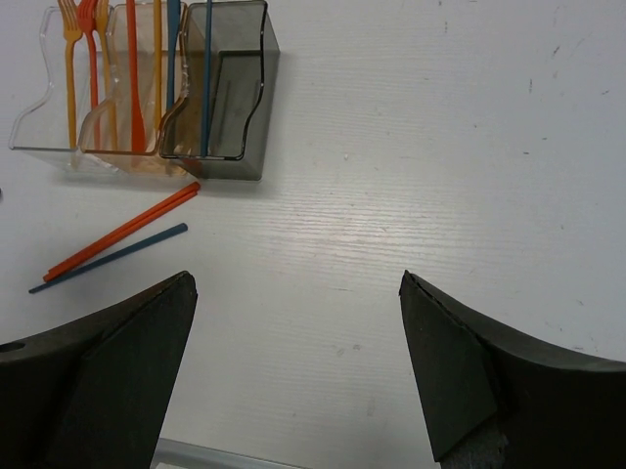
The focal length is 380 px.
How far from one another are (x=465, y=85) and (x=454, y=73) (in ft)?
0.05

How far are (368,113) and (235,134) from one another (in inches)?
5.41

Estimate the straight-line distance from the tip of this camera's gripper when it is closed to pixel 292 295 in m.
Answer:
0.21

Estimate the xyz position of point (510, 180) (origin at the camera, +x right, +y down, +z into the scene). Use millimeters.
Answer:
(175, -54, 339)

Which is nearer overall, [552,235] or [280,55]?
[552,235]

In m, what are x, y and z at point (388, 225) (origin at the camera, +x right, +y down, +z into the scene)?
(0.069, -0.014, 0.351)

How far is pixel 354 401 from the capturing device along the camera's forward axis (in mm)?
327

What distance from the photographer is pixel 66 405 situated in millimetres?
72

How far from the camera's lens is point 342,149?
373mm

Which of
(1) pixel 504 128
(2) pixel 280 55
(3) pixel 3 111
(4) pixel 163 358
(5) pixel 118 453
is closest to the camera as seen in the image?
(5) pixel 118 453

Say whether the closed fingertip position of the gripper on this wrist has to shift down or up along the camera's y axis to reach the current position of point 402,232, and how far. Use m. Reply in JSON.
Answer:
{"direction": "up", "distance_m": 0.024}

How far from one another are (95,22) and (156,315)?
1.317 feet

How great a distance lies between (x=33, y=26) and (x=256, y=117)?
0.36 meters

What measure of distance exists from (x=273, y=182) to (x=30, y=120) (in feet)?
0.84

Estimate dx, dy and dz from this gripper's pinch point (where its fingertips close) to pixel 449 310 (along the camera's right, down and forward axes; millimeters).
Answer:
(43, 2, -45)

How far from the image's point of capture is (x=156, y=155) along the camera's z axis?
1.109 feet

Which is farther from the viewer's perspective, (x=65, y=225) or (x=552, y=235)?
(x=65, y=225)

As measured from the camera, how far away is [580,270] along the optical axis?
31.5 centimetres

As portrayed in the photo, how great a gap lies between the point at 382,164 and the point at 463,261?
4.52 inches

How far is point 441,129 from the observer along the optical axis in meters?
0.36

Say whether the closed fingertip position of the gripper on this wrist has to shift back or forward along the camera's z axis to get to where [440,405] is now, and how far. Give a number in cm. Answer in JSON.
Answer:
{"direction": "back", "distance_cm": 4.5}

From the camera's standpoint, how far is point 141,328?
10.2cm

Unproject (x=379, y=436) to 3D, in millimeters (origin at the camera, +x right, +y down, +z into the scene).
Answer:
(55, 164, 318)

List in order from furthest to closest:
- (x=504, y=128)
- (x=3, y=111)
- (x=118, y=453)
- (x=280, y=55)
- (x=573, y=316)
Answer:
(x=3, y=111) > (x=280, y=55) > (x=504, y=128) > (x=573, y=316) > (x=118, y=453)

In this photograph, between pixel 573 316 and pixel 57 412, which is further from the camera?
pixel 573 316

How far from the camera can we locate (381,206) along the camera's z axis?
1.165 feet

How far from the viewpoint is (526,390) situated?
6.3cm
